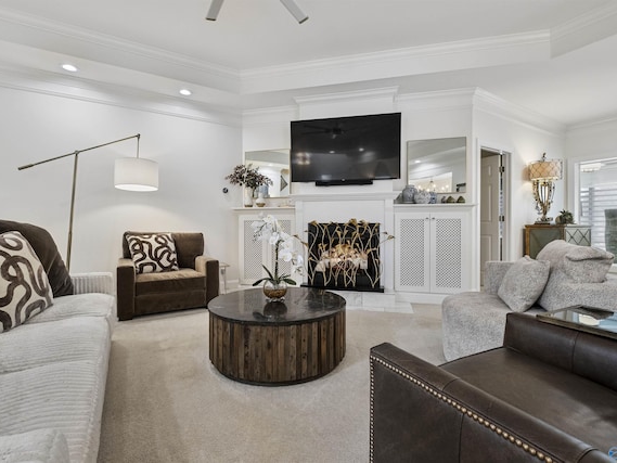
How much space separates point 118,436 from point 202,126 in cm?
383

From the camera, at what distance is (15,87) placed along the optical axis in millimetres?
3195

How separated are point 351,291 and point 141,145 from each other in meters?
3.25

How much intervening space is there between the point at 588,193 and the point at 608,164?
506 mm

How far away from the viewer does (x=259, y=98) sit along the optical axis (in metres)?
3.95

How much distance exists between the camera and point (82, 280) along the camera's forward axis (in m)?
2.20

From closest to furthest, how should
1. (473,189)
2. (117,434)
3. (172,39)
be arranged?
(117,434)
(172,39)
(473,189)

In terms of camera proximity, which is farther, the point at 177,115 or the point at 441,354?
the point at 177,115

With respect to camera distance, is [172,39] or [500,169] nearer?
[172,39]

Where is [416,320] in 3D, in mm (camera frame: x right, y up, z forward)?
(1092, -897, 3054)

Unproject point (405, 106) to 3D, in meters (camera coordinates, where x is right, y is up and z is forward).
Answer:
(1.25, 1.62, 3.94)

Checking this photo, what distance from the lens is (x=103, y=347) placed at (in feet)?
4.61

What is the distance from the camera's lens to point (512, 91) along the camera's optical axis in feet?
12.4

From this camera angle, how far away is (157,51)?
128 inches

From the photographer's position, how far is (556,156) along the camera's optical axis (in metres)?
5.06

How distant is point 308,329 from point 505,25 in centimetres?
337

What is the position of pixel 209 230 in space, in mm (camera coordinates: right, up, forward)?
(-1424, 16, 4330)

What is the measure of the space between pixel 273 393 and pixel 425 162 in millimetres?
3358

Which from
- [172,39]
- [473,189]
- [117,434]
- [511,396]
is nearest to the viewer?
[511,396]

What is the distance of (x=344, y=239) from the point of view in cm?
382

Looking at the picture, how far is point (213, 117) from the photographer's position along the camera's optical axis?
4.33 metres

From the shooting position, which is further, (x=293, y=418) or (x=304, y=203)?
(x=304, y=203)

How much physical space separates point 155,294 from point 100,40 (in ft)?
8.53
